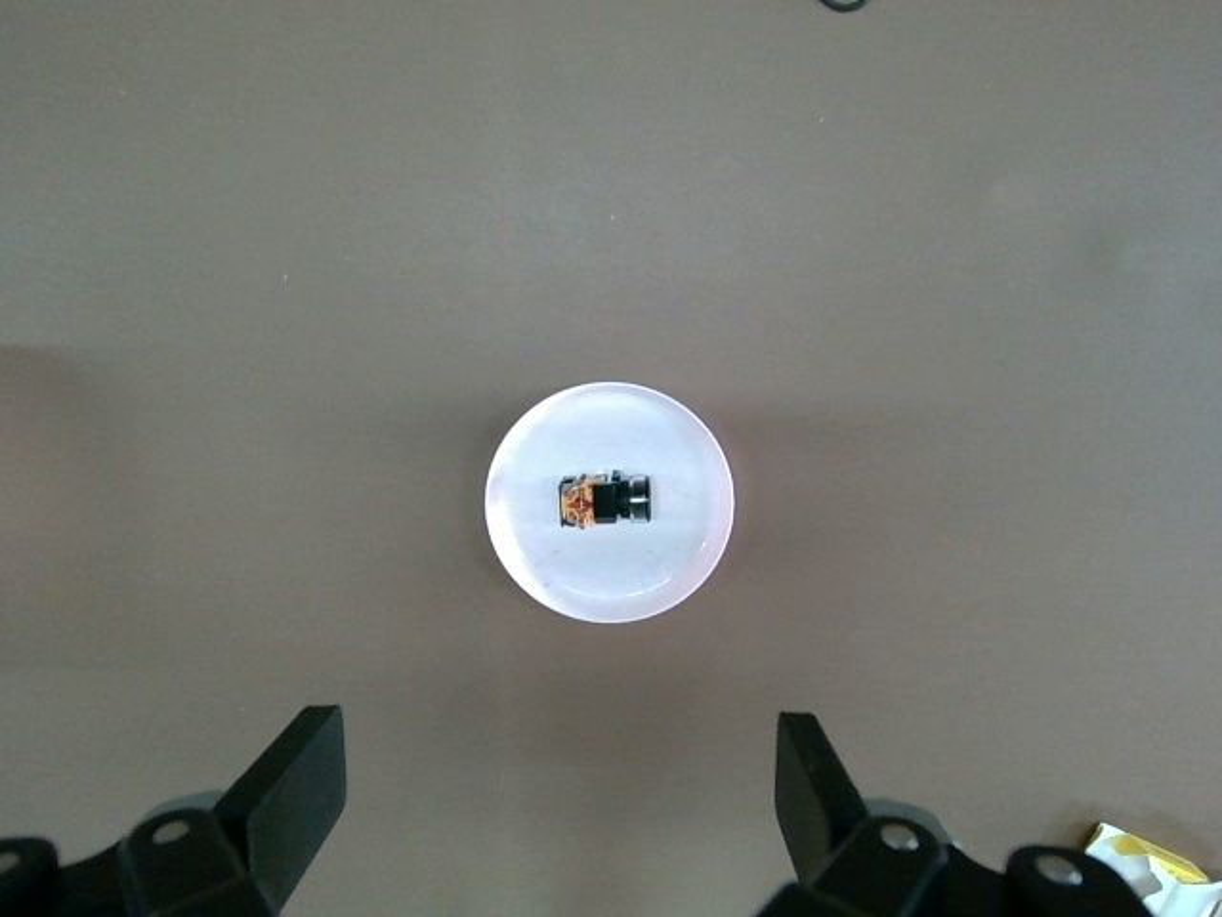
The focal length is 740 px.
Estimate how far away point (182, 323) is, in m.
0.54
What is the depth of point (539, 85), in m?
0.51
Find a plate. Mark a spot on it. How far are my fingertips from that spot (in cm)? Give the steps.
Where the fingertips would meet: pixel (567, 730), depth ≈ 16.4 cm
Plate: pixel (617, 572), depth ≈ 57.6 cm
Forward = object depth − fingertip depth = 57.6 − 16.4 = 41.2 cm
Right of the fingertips ≈ 1.2 cm
Down from the fingertips ≈ 2.6 cm
Straight-line distance = √(forward² + right² + down²) = √(41.2² + 1.2² + 2.6²) = 41.3 cm
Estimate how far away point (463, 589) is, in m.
0.58
